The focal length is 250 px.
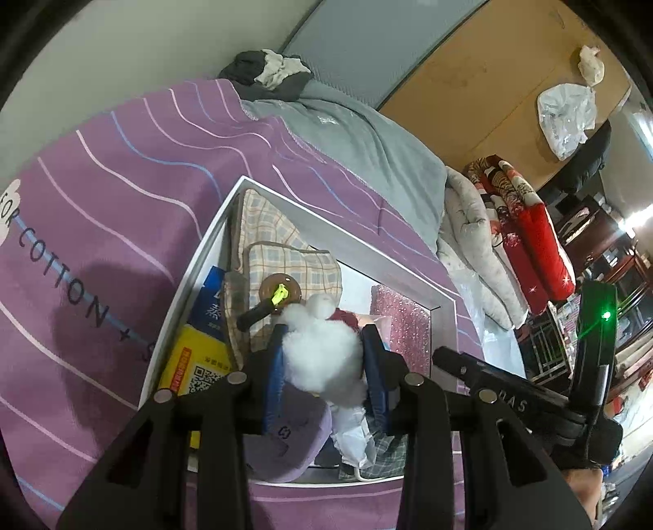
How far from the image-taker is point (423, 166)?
0.67 meters

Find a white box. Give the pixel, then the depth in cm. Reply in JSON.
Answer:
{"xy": [204, 245], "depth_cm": 13.5}

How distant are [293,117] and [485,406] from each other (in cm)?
51.5

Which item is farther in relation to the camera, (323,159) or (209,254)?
(323,159)

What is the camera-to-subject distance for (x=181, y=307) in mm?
128

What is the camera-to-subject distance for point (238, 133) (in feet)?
0.74

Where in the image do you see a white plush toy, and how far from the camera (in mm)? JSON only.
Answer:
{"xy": [325, 359], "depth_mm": 103}

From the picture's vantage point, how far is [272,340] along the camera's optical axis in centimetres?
10.5

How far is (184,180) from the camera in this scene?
0.509 ft

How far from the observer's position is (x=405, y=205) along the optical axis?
1.841ft

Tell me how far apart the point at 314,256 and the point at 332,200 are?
0.525 feet

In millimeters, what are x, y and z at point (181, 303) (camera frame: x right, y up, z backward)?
(-80, -19, -124)

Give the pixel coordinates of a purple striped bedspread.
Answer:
(102, 184)

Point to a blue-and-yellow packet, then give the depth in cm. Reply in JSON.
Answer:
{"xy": [196, 347], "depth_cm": 12.2}

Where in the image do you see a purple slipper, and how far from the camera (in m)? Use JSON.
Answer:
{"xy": [294, 432], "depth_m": 0.114}

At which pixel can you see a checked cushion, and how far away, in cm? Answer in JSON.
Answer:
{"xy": [282, 261], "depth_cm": 14.4}

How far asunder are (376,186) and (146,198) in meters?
0.44

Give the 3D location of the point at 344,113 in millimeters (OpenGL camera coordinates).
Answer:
(51, 380, -532)

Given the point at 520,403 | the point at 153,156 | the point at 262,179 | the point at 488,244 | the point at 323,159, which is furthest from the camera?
the point at 488,244

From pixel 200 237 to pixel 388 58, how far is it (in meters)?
0.91

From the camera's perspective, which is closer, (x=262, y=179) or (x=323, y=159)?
(x=262, y=179)

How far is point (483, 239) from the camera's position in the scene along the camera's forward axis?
56.2 cm

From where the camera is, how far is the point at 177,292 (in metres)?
0.12
